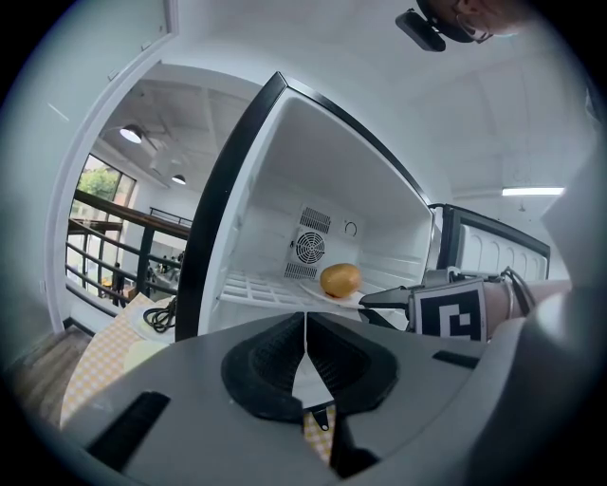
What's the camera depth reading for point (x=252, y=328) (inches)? 3.0 inches.
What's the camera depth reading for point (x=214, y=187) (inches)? 3.9 inches.
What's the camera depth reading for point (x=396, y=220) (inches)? 13.4 inches.
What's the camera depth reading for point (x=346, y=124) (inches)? 5.8 inches.
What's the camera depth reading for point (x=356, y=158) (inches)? 7.6 inches.
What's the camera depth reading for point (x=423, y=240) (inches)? 10.8 inches.
